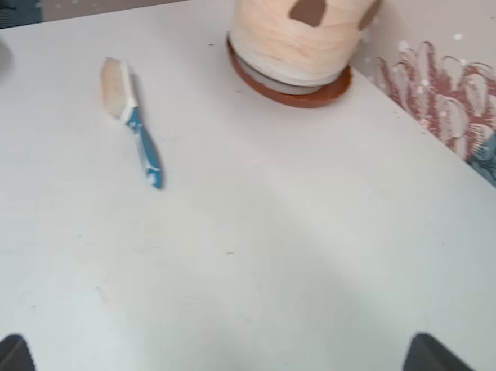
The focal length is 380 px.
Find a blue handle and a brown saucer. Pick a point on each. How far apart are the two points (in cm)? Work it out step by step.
Blue handle: at (146, 145), depth ≈ 44.4 cm
Brown saucer: at (326, 96), depth ≈ 58.9 cm
Offset across the image ≈ 26.2 cm
Depth offset = 58.9 − 44.4 = 14.5 cm
Total distance = √(offset across the image² + depth offset²) = √(26.2² + 14.5²) = 29.9 cm
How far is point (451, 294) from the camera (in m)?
0.427
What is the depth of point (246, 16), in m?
0.541
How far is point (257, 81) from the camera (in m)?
0.579
